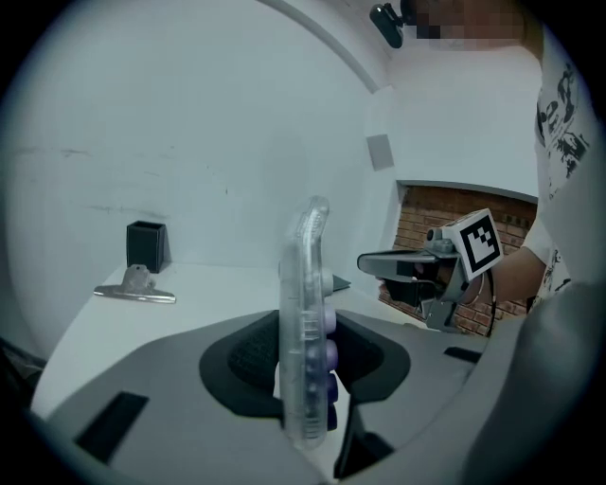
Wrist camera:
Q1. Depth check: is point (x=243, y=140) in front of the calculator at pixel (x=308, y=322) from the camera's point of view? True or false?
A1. False

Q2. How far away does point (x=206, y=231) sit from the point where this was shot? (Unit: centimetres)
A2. Looks like 43.4 cm.

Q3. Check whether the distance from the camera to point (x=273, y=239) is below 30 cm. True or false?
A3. False

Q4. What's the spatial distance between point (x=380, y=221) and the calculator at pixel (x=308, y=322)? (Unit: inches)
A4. 39.3 in or so.

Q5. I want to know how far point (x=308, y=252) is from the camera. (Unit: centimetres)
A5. Its depth is about 7.9 cm.

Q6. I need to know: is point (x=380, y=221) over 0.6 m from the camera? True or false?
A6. True

